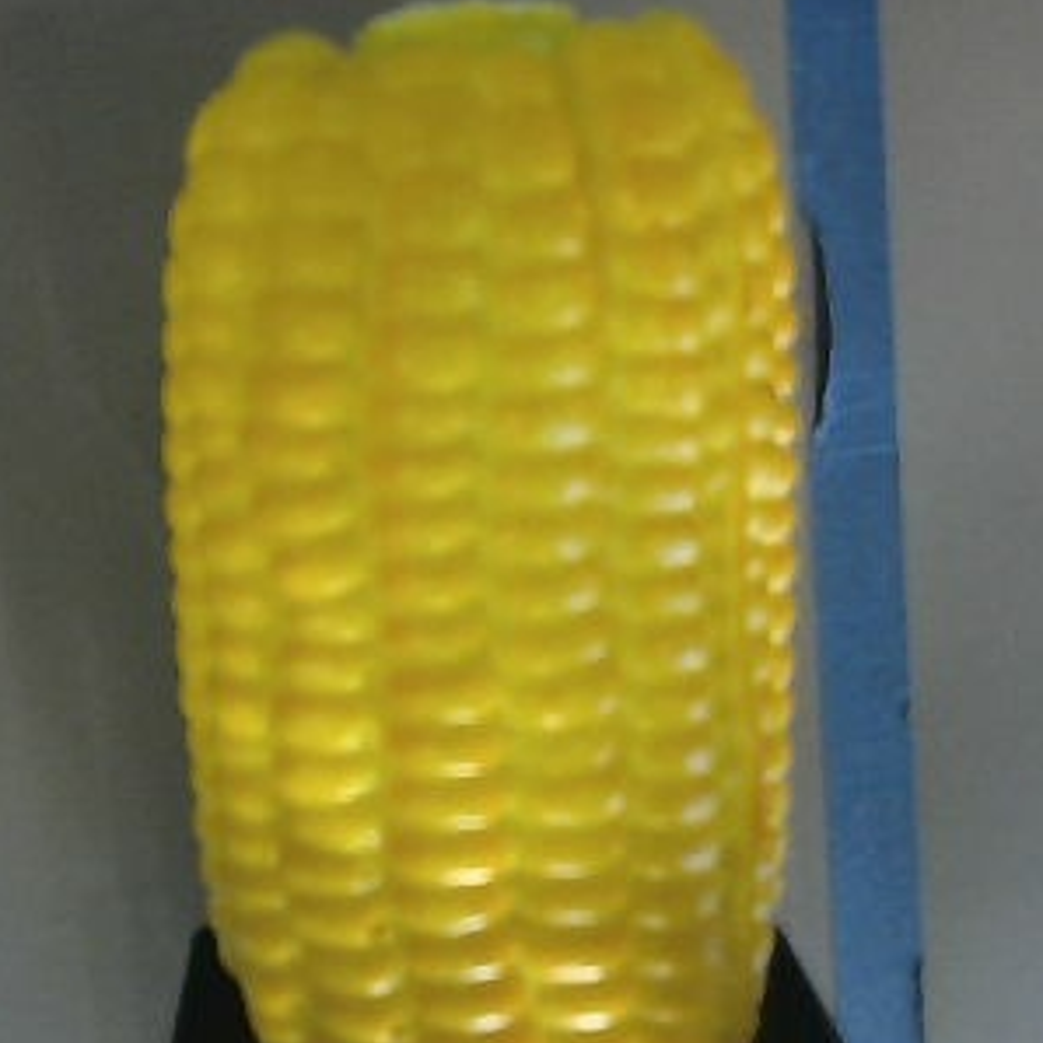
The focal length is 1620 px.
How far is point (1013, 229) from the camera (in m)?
0.17
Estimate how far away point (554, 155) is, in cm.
11.7
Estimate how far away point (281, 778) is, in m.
0.12
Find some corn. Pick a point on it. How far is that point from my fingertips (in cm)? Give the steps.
Where the fingertips would meet: at (481, 1021), depth ≈ 16.0 cm
Corn: at (481, 285), depth ≈ 11.6 cm
Forward = object depth − fingertip depth = 11.6 − 16.0 = -4.4 cm
Right of the fingertips ≈ -0.3 cm
Down from the fingertips ≈ -6.9 cm
Total distance = √(forward² + right² + down²) = √((-4.4)² + (-0.3)² + (-6.9)²) = 8.2 cm
